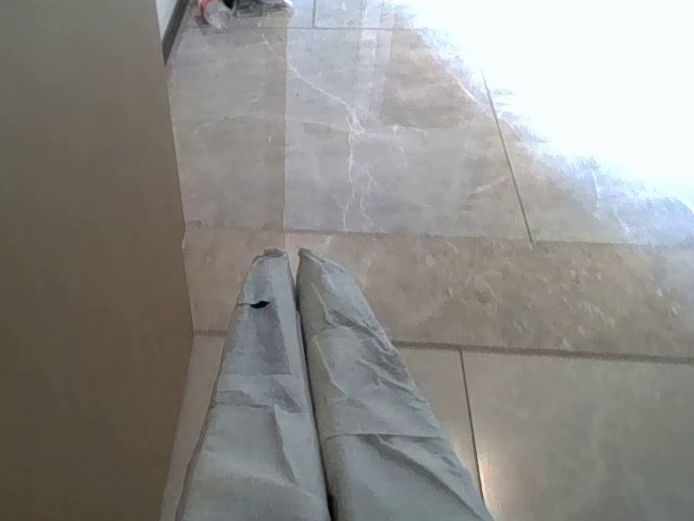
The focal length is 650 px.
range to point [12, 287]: 35 centimetres
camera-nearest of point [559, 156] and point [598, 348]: point [598, 348]
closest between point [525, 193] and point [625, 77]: point [525, 193]
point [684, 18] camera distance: 190 centimetres
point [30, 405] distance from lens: 37 centimetres
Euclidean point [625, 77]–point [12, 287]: 160 centimetres
